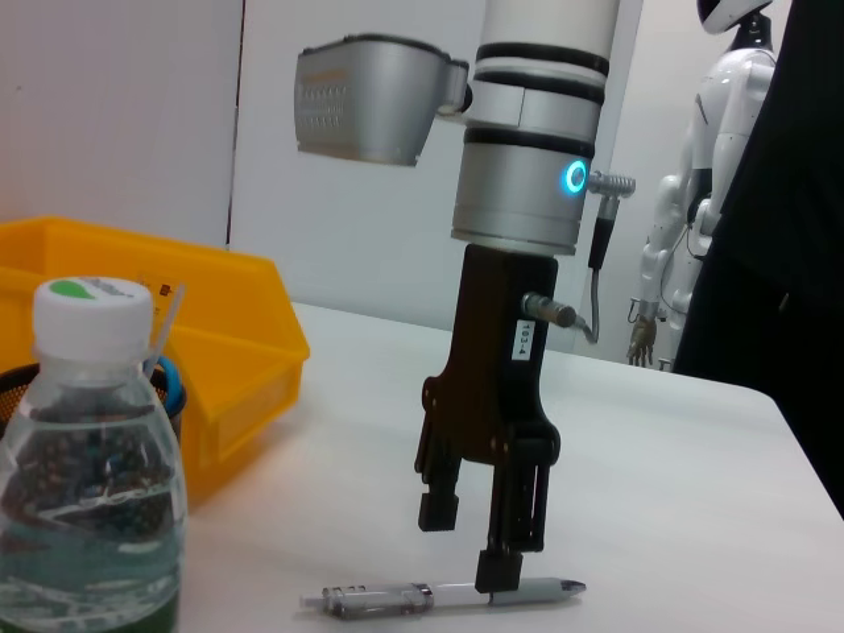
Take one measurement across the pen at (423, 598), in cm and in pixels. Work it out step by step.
Real size ≈ 14.6 cm
Endpoints: (301, 605), (583, 591)
Apparent size = √((583 - 301)² + (605 - 591)²) = 282 px
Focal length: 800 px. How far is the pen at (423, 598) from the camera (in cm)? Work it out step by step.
Depth = focal length × real size / apparent size = 800 × 14.6 / 282 = 41.4 cm
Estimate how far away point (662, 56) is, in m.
2.407
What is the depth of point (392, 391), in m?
0.680
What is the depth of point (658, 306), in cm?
237.7
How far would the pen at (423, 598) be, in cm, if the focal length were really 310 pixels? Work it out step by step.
Depth = focal length × real size / apparent size = 310 × 14.6 / 282 = 16.0 cm
